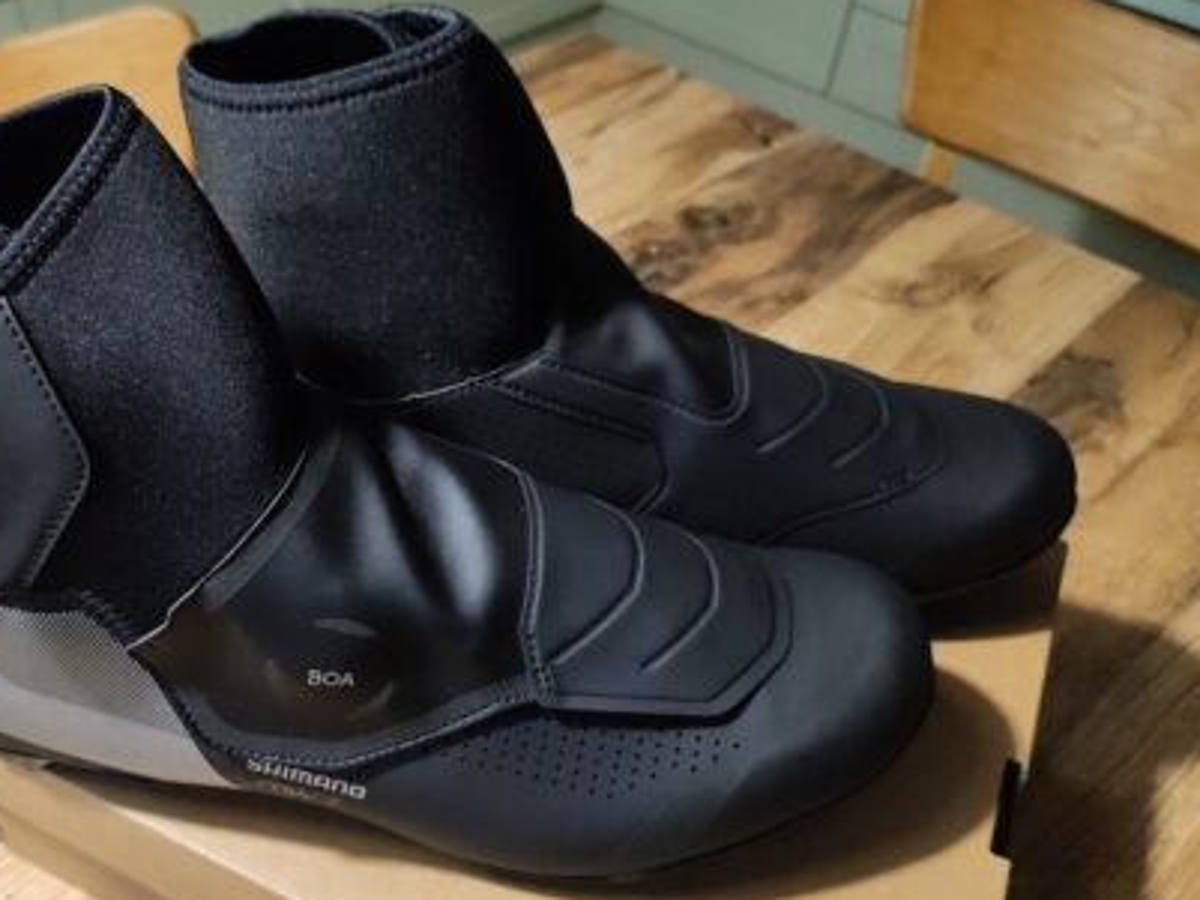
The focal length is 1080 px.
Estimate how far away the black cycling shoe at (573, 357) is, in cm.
33.8
